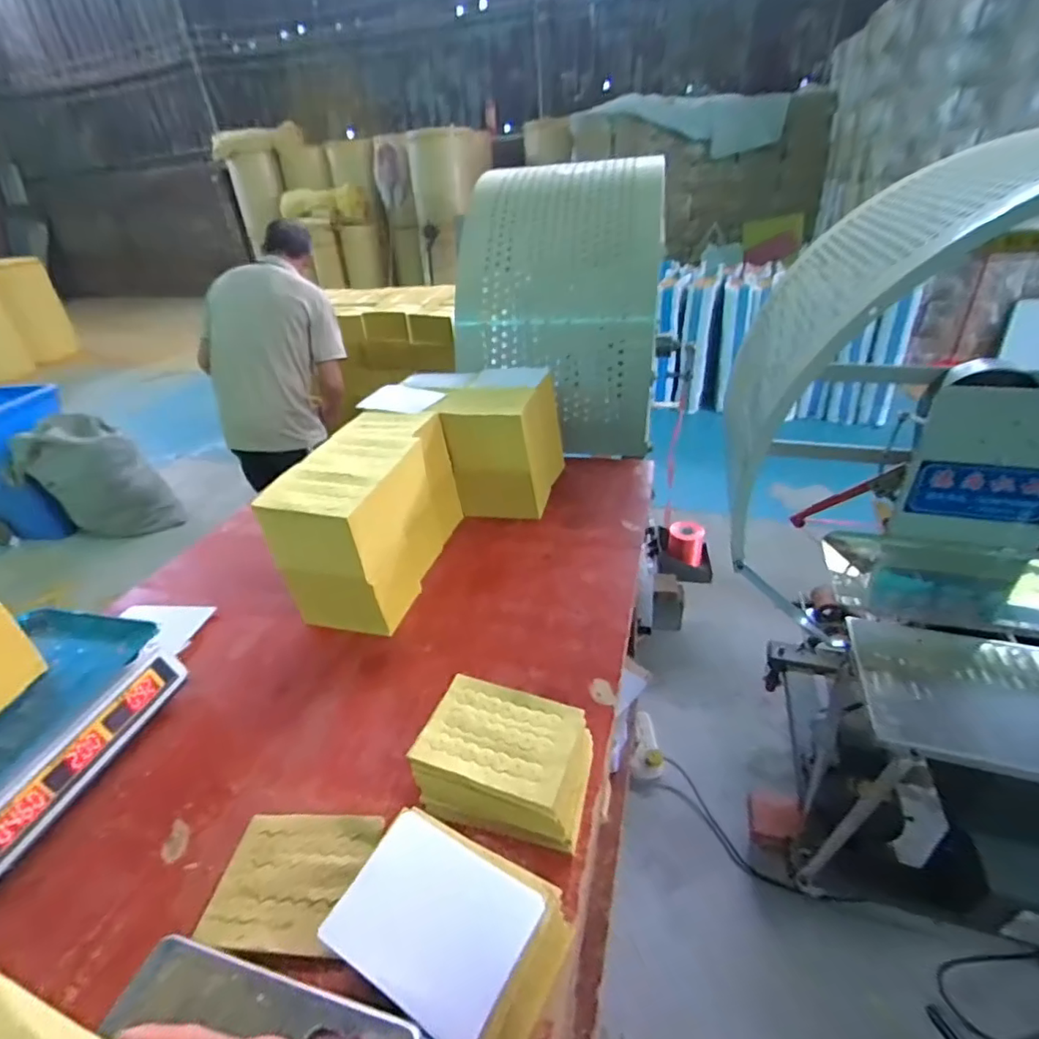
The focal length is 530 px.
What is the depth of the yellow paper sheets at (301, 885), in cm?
54.6
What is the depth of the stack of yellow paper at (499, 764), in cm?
59.8
